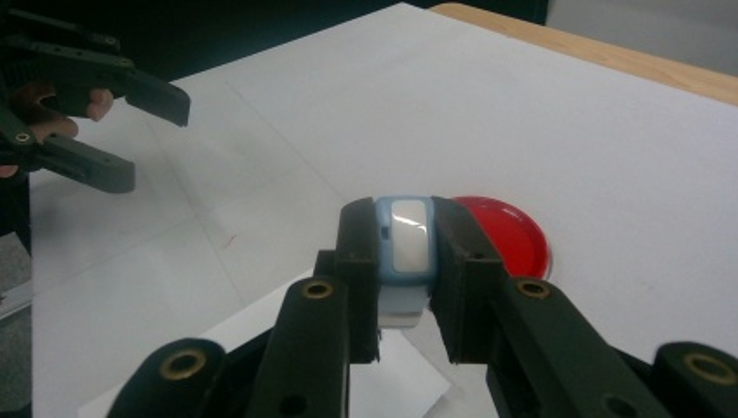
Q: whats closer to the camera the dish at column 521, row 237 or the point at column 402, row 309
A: the point at column 402, row 309
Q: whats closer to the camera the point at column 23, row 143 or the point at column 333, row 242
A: the point at column 23, row 143
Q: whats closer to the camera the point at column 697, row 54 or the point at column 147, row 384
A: the point at column 147, row 384
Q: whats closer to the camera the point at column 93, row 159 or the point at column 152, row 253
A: the point at column 93, row 159
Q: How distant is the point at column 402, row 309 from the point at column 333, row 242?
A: 14.8cm
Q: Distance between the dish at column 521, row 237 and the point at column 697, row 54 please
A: 158.0cm
